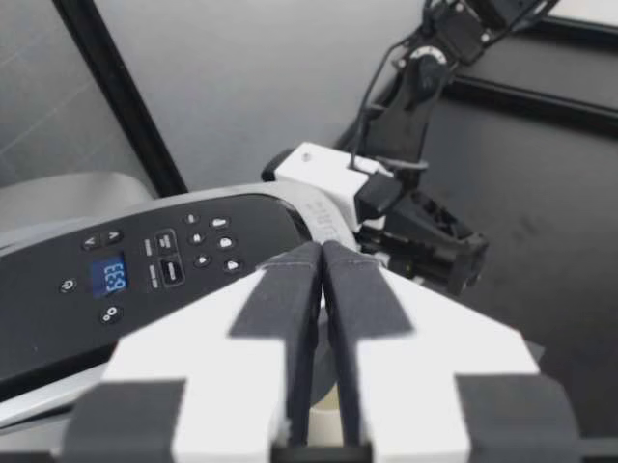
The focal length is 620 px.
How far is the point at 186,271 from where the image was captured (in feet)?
0.984

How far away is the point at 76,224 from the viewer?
13.13 inches

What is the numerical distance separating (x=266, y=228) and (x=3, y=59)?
0.232 m

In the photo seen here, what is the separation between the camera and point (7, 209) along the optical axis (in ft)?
1.184

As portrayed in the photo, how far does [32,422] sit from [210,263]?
104 millimetres

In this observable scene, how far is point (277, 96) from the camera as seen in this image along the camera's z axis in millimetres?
643

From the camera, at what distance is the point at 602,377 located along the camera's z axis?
51.8 cm

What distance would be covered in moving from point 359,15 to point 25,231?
0.487 m

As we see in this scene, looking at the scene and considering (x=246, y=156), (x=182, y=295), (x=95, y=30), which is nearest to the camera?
(x=182, y=295)

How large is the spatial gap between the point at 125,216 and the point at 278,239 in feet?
0.282

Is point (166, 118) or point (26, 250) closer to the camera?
point (26, 250)

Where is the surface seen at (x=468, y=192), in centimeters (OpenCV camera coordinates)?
(15.5, -3.9, 68.2)

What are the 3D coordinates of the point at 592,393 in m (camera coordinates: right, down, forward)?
(0.219, 0.138, 0.511)

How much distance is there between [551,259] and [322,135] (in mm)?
299

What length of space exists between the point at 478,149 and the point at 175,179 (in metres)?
0.362

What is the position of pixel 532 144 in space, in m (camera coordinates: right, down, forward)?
(0.235, -0.097, 0.711)

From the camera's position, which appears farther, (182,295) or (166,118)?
(166,118)

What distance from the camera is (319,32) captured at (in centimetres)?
65.8

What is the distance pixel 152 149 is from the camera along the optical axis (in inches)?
20.39

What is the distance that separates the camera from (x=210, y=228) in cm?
32.0

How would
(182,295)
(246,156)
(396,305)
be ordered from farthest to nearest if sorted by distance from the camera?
1. (246,156)
2. (182,295)
3. (396,305)

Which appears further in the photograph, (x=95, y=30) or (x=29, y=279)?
(x=95, y=30)

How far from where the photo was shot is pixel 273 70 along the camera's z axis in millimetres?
621
